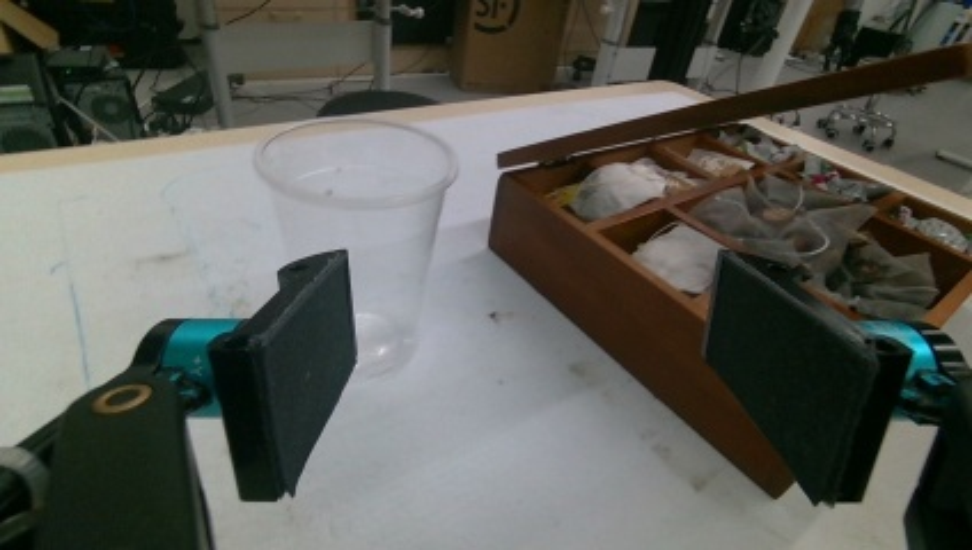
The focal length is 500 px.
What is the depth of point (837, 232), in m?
0.268
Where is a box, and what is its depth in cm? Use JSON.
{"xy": [507, 37], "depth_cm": 262.5}
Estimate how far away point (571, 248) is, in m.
0.250
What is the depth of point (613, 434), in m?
0.213
